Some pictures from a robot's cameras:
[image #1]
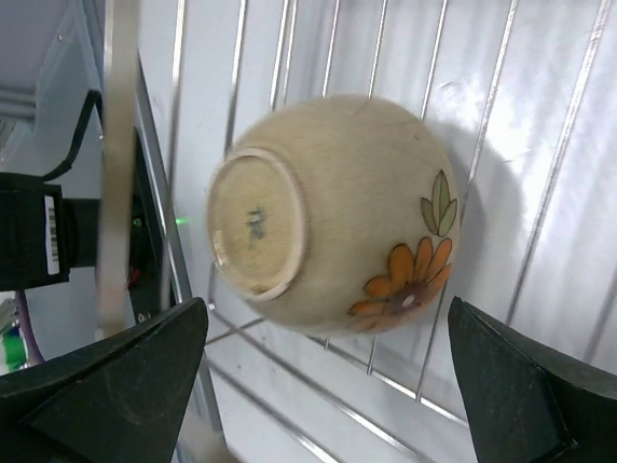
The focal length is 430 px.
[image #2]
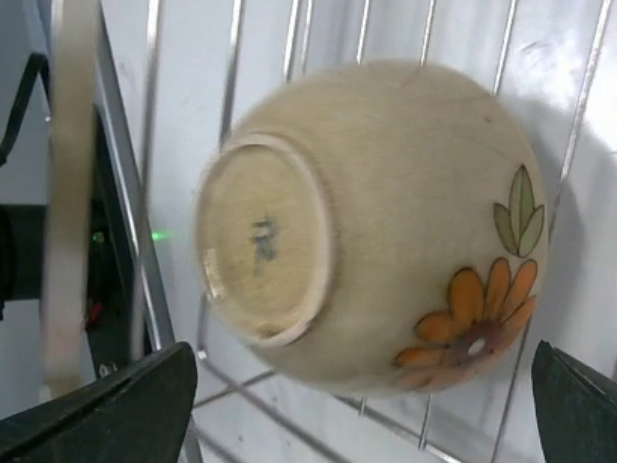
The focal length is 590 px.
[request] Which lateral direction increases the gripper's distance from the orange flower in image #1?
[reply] left
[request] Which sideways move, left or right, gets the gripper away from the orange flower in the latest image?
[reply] left
